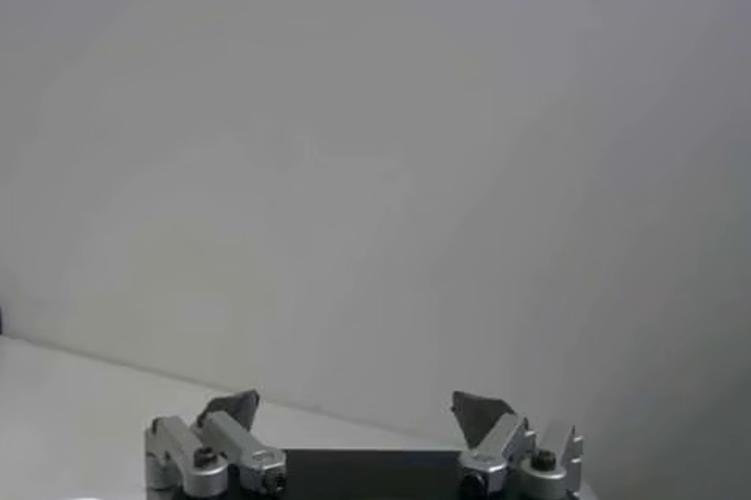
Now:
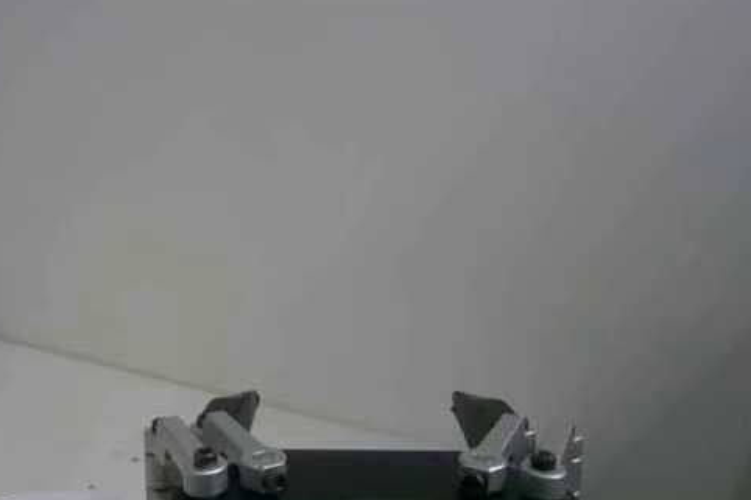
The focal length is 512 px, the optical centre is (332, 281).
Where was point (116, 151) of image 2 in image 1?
[149, 165]
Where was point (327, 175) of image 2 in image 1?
[352, 186]
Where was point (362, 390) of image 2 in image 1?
[386, 394]
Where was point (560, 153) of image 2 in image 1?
[580, 163]
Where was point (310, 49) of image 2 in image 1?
[335, 65]
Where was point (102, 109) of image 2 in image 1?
[136, 125]
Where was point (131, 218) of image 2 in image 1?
[164, 229]
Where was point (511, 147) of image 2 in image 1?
[532, 157]
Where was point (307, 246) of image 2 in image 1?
[333, 255]
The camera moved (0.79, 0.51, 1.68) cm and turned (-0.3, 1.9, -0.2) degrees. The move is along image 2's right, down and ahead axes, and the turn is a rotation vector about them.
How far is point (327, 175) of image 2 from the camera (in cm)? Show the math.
Same point in image 1: (352, 186)
Lens distortion: small
Corrected for the turn = (352, 186) rotated by (0.3, -1.9, 0.2) degrees = (335, 183)
Disparity in x = 335 - 327 = 8 px, too small to triangulate
Depth ≈ 49.1 cm
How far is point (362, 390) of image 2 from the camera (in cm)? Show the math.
Same point in image 1: (386, 394)
Lens distortion: small
Corrected for the turn = (386, 394) rotated by (0.3, -1.9, 0.2) degrees = (368, 391)
Disparity in x = 368 - 362 = 6 px, too small to triangulate
Depth ≈ 51.9 cm
